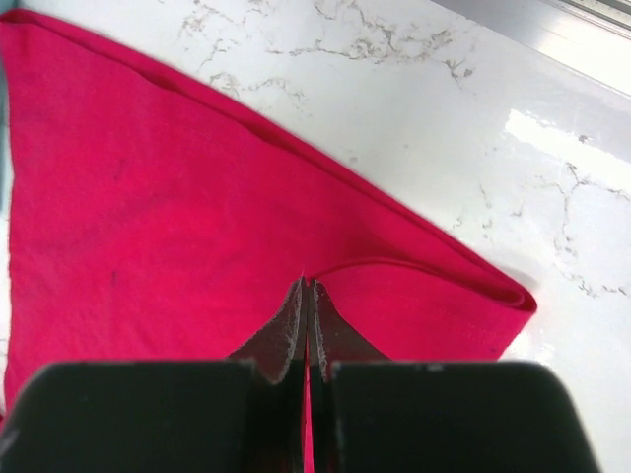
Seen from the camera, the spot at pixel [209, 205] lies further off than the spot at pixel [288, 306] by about 10.7 cm.
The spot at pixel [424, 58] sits 16.0 cm from the camera.
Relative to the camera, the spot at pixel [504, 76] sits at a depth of 15.2 cm.
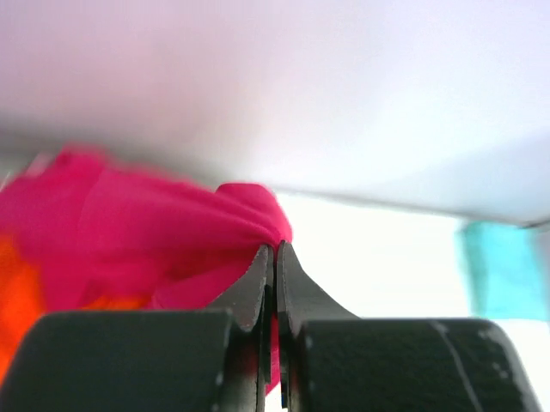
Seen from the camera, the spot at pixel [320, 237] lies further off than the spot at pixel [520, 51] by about 26.7 cm.
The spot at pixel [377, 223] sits 60.9 cm from the camera.
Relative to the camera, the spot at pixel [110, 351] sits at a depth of 3.1 cm.
